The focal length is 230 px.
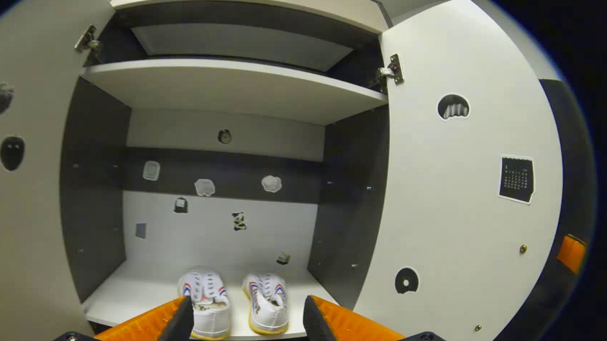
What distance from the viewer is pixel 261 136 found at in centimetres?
55.0

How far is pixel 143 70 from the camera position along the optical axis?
9.93 inches

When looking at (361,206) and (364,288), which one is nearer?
(364,288)

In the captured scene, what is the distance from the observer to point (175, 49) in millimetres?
437

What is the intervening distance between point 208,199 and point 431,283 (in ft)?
1.618

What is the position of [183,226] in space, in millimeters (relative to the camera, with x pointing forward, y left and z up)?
(486, 288, -152)

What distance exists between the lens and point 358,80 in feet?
1.501

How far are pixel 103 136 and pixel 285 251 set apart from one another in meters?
0.540

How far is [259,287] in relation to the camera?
37.0 centimetres

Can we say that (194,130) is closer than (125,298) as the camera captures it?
No

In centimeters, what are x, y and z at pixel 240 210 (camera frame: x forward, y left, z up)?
(53.5, 15.2, -11.1)

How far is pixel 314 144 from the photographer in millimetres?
599

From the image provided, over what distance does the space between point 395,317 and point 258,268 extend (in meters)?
0.401

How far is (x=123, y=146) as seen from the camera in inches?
16.28

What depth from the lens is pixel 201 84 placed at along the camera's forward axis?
13.28 inches

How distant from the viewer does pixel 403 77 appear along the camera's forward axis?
0.326 m

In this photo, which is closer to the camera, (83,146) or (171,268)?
(83,146)

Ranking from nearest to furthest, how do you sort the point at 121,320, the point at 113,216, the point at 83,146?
the point at 121,320, the point at 83,146, the point at 113,216

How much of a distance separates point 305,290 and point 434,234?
340 millimetres

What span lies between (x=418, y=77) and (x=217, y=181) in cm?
48.2

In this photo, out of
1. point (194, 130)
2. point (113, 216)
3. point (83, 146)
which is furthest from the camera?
point (194, 130)

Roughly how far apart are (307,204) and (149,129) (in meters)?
0.456

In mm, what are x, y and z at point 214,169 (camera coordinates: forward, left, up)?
(511, 207, 7)
